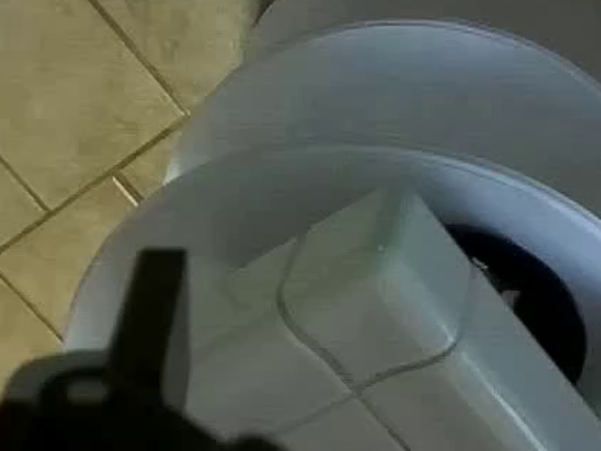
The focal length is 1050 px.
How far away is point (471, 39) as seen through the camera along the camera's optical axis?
98.6 cm

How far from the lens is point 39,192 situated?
1.671m

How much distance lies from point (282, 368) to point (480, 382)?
0.082 m

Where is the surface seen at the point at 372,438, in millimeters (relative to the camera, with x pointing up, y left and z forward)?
(-92, -31, 462)

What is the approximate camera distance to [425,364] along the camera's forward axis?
0.430 metres

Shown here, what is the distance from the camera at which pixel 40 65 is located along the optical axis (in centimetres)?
154.9

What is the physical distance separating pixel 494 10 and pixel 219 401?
78.8cm

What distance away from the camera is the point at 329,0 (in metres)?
1.192

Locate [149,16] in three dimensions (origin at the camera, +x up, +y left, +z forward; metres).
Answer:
(0.295, 0.214, 1.462)

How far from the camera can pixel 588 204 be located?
978 millimetres

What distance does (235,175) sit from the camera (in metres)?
0.791

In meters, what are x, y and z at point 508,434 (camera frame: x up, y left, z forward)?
(-0.087, -0.086, 0.445)

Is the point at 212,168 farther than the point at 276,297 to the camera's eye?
Yes

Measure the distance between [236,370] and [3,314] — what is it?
145.9 cm

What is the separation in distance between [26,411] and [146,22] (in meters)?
1.399

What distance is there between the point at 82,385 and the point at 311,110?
3.125 feet

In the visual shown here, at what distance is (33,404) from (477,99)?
0.931 m

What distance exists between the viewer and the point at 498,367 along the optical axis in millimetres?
442

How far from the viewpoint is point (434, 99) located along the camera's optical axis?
102.3 cm
